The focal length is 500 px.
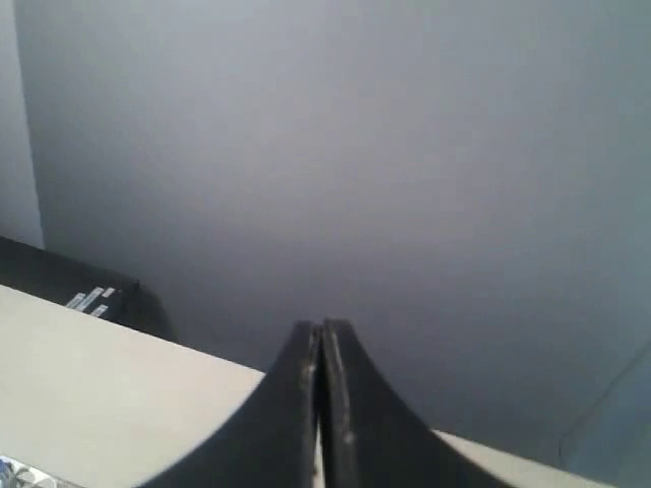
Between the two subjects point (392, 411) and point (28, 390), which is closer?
point (392, 411)

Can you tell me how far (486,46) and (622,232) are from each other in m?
0.40

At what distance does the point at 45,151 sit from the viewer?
1.10 metres

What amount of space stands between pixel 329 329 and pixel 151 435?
0.73m

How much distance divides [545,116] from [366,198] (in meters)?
0.33

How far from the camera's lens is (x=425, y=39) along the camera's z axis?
30.04 inches

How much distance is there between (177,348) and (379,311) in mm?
421

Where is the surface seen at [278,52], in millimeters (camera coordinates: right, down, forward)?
(-76, -283, 835)

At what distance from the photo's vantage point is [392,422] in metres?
0.08

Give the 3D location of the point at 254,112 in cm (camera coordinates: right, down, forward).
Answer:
(-12.5, -20.0, 90.4)

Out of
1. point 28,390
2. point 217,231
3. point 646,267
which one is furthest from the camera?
point 217,231

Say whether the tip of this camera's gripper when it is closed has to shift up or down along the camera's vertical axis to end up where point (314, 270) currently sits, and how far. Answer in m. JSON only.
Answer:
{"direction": "down", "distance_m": 0.069}

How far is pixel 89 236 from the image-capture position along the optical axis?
119.8 cm

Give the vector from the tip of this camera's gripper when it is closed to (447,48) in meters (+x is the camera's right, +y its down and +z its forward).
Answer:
(0.186, -0.296, 0.642)

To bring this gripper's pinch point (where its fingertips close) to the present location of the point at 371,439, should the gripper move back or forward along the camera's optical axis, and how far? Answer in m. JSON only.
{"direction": "back", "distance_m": 0.049}

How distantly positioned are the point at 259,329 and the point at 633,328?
776 mm

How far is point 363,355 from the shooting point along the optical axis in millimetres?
97

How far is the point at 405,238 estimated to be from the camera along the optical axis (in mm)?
960

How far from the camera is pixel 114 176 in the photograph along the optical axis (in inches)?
42.42

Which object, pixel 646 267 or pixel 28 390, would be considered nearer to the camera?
pixel 28 390

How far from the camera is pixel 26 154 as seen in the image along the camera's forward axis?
1119 millimetres

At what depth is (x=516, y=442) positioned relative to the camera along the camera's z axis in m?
1.19

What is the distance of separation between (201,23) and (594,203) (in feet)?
2.35

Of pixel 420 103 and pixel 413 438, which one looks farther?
pixel 420 103

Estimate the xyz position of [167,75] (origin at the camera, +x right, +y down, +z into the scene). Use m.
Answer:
(-0.284, -0.267, 0.915)

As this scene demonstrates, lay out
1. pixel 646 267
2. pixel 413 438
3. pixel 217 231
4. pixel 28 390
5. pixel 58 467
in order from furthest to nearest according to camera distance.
pixel 217 231 > pixel 646 267 > pixel 28 390 > pixel 58 467 > pixel 413 438

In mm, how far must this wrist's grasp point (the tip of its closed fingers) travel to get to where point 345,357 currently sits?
25
